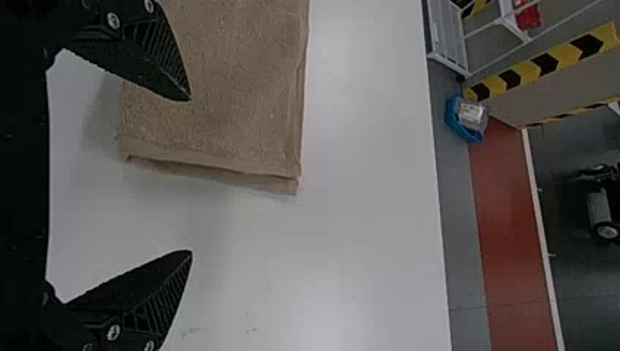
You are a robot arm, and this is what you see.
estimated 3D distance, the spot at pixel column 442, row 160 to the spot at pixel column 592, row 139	309 centimeters
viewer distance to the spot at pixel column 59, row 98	23 centimeters
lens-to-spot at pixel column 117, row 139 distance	24 centimeters
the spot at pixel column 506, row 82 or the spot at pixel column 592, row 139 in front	the spot at pixel column 506, row 82
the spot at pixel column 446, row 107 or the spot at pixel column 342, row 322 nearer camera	the spot at pixel column 342, row 322
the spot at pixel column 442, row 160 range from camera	190 centimeters
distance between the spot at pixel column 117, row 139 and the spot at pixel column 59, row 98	5 centimeters
